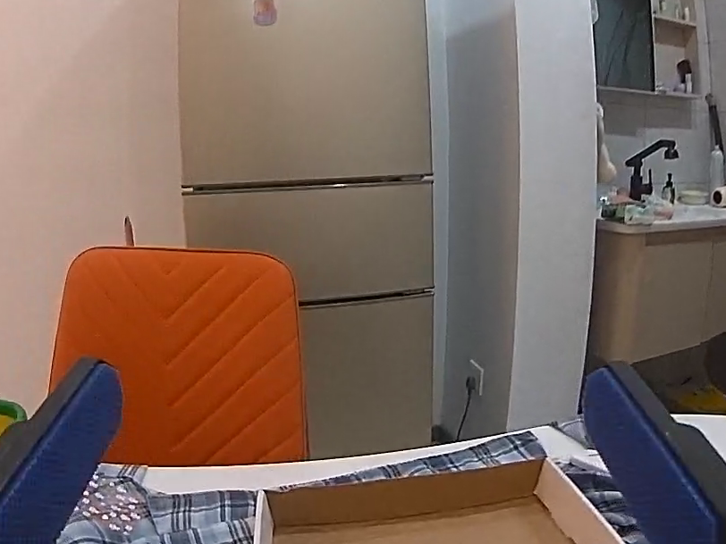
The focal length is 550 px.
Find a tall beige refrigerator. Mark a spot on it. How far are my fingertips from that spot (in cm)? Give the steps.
Where the fingertips would meet: pixel (347, 346), depth ≈ 13.1 cm
Tall beige refrigerator: pixel (304, 84), depth ≈ 108.1 cm
Forward = object depth − fingertip depth = 108.1 − 13.1 = 95.0 cm
Right of the fingertips ≈ -8.8 cm
Down from the fingertips ≈ -27.3 cm
Distance = √(forward² + right² + down²) = √(95.0² + (-8.8)² + (-27.3)²) = 99.2 cm
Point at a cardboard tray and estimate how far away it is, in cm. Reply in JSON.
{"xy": [493, 531], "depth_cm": 36.9}
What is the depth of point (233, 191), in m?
1.073
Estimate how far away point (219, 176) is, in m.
1.063
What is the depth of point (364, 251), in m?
1.136
